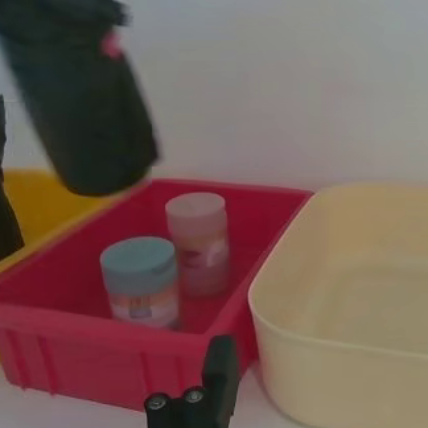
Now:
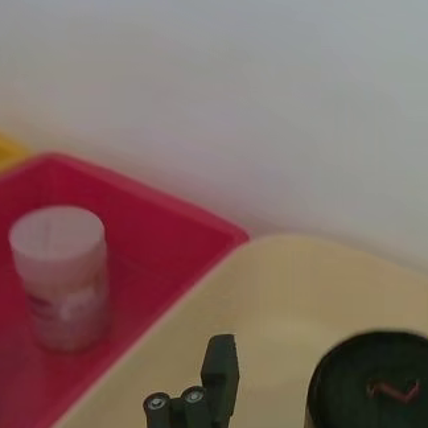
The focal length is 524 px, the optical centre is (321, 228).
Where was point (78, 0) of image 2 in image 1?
[155, 68]
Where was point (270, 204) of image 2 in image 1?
[318, 178]
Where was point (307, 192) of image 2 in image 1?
[344, 160]
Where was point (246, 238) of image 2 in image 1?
[312, 193]
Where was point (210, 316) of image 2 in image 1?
[308, 241]
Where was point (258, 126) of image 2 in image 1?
[300, 121]
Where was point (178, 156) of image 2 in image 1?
[243, 162]
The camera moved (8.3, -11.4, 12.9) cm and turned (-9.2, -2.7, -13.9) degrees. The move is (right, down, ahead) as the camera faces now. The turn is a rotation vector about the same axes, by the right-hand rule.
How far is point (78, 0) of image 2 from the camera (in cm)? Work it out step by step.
In image 1: (155, 68)
Lens distortion: small
Corrected for the turn = (155, 68) rotated by (9.2, 2.7, 13.9) degrees = (227, -62)
Disparity in x = 227 - 78 = 149 px
Pixels from centre = 227 - 321 = -94 px
Depth = (focal length * move right - pixels from centre * move ahead) / disparity = (524 * 8.3 - (-94) * 12.9) / 149 = (4349.2 - (-1212.6)) / 149 = 5561.8 / 149 = 37.3 cm
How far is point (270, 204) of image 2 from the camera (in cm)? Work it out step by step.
In image 1: (318, 178)
Lens distortion: small
Corrected for the turn = (318, 178) rotated by (9.2, 2.7, 13.9) degrees = (366, 96)
Disparity in y = 96 - 204 = -108 px
Pixels from centre = 96 - 228 = -132 px
Depth = (focal length * move down - pixels from centre * move ahead) / disparity = (524 * (-11.4) - (-132) * 12.9) / (-108) = (-5973.6 - (-1702.8)) / (-108) = -4270.8 / (-108) = 39.5 cm
